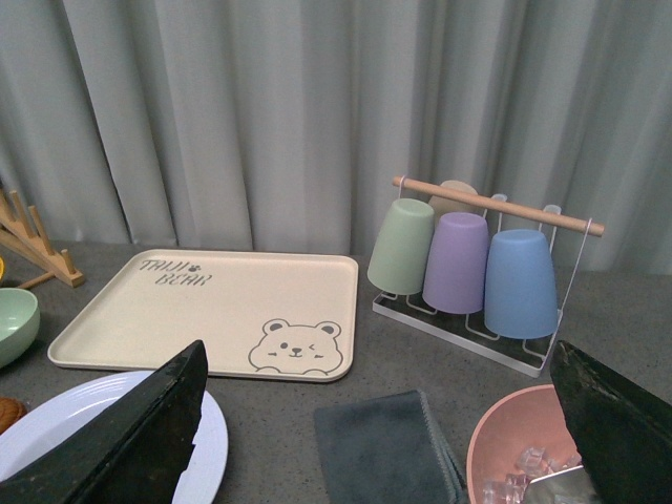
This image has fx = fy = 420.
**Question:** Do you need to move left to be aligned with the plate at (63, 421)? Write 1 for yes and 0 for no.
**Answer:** 1

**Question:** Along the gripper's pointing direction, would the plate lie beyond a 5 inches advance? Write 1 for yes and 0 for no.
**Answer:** 1

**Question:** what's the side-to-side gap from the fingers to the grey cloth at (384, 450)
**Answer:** Right by 1.5 inches.

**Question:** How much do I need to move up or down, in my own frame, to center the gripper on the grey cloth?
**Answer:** Down by 11.3 inches.

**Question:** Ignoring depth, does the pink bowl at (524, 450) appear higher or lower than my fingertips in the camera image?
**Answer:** Lower.

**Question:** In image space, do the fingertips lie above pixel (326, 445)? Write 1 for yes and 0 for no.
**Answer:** 1.

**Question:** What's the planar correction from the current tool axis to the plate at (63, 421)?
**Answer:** Left by 10.9 inches / down by 10.9 inches.

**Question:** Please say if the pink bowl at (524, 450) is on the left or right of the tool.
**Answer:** Right.

